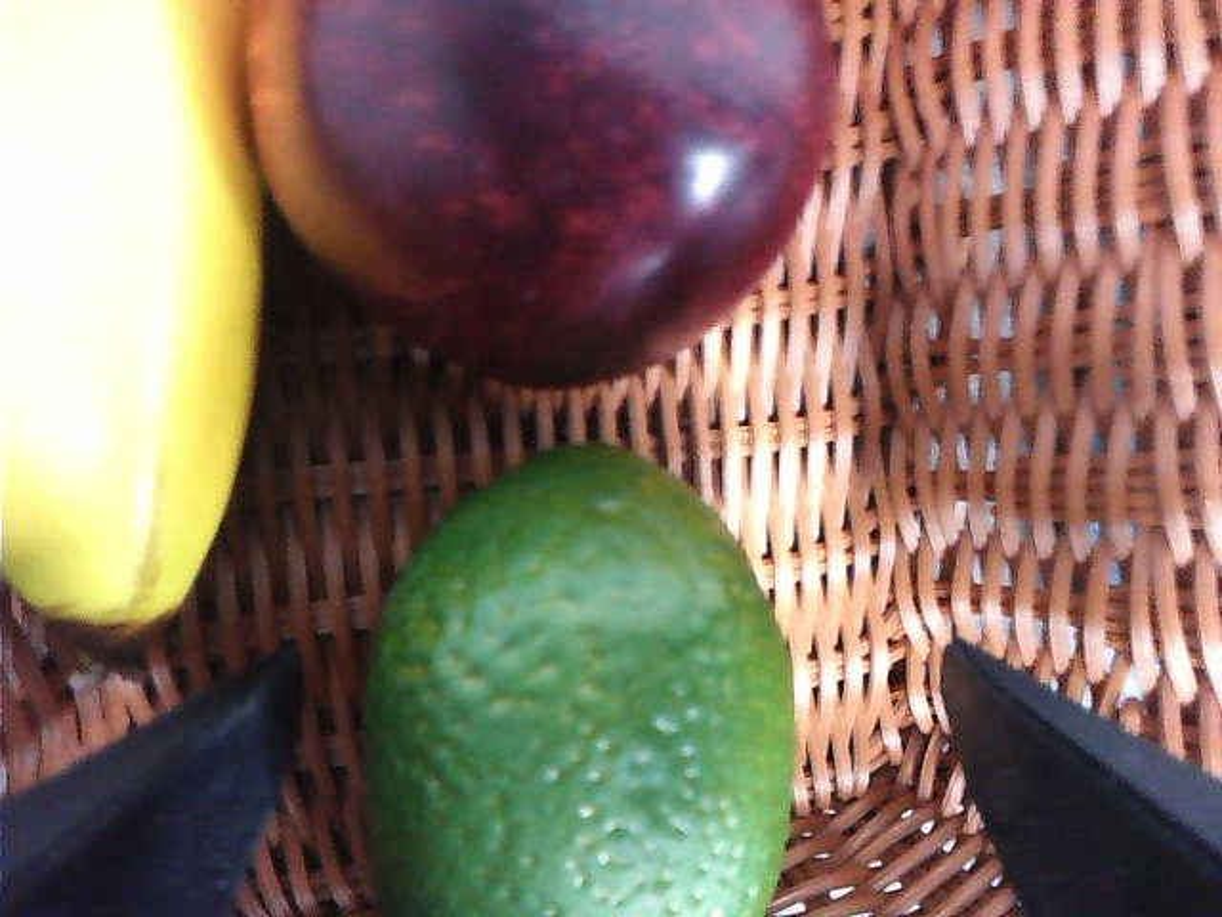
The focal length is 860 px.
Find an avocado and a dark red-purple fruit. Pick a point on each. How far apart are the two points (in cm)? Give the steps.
Avocado: at (583, 698), depth ≈ 9.8 cm
Dark red-purple fruit: at (554, 172), depth ≈ 8.3 cm
Gap across the image ≈ 5.5 cm
Depth gap = 9.8 − 8.3 = 1.5 cm
Straight-line distance = √(gap across the image² + depth gap²) = √(5.5² + 1.5²) = 5.7 cm
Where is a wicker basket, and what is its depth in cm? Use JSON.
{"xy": [993, 383], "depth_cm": 13.6}
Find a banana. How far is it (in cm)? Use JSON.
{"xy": [115, 287], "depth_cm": 9.4}
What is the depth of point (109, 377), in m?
0.10
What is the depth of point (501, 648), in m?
0.10
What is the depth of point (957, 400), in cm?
14.2
